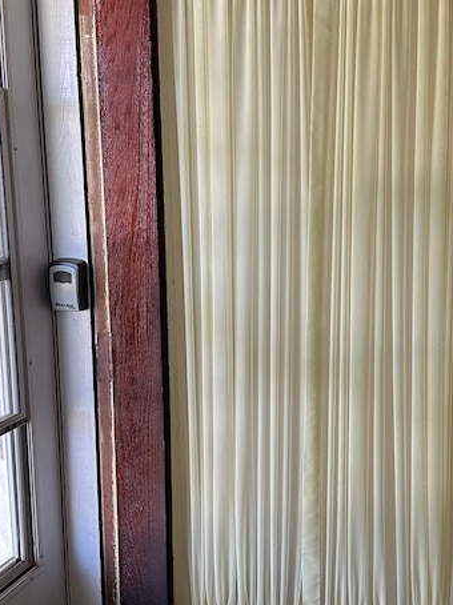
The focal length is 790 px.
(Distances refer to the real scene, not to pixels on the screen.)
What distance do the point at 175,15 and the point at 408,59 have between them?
0.45 meters

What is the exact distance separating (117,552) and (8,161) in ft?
2.78

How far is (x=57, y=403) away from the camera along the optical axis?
1682 mm

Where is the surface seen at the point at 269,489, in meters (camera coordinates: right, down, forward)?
(0.09, 0.40, 1.67)

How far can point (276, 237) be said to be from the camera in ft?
5.22

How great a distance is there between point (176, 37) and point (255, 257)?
45cm

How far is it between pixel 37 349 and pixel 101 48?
601 mm

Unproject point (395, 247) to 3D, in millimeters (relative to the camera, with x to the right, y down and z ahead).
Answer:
(335, -109, 1564)

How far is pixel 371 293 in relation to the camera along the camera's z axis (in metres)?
1.59

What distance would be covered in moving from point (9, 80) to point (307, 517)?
1.06 meters

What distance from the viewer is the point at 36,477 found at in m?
1.62

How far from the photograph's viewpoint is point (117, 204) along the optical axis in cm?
158

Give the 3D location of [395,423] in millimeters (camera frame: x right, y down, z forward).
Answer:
(348, 249, 1620)

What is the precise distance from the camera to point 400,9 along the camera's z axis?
4.88 ft

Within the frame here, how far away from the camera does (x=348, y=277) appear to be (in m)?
1.59

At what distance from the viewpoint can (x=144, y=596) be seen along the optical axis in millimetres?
1714

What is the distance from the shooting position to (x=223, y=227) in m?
1.59

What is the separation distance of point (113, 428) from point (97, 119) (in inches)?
24.9
